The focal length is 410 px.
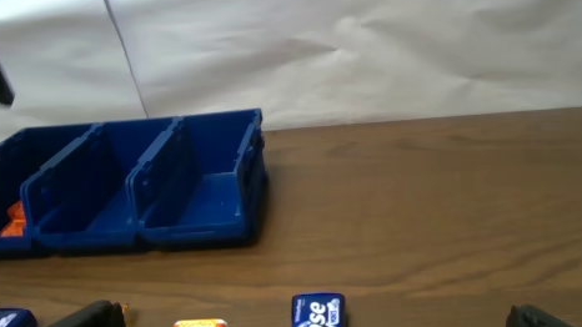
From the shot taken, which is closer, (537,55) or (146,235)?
(146,235)

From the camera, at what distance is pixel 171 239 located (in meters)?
0.38

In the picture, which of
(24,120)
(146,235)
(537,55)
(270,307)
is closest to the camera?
(270,307)

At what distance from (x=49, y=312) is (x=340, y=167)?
0.33m

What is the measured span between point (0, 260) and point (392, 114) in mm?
509

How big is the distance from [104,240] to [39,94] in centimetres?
36.4

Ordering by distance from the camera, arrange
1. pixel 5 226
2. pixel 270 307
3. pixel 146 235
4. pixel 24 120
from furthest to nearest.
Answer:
1. pixel 24 120
2. pixel 5 226
3. pixel 146 235
4. pixel 270 307

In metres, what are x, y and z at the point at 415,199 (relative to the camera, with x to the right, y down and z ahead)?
(0.133, 0.038, 0.428)

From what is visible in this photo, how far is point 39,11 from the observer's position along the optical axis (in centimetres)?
57.6

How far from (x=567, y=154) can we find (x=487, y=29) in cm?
19.3

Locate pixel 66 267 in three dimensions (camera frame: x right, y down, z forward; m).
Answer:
(-0.214, 0.101, 0.402)

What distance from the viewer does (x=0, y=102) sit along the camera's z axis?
347 millimetres

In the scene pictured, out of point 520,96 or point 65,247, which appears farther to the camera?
point 520,96

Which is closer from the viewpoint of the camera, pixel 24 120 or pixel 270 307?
pixel 270 307

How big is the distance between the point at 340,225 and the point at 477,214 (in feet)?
0.45

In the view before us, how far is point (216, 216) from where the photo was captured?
17.35 inches

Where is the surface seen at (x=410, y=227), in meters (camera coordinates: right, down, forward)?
(0.116, 0.062, 0.387)

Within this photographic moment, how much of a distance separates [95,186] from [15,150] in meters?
0.11

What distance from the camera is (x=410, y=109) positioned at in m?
0.60

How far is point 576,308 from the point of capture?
0.916 ft

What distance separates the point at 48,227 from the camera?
15.72 inches

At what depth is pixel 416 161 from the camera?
1.635ft

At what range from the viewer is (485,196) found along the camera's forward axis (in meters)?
0.42
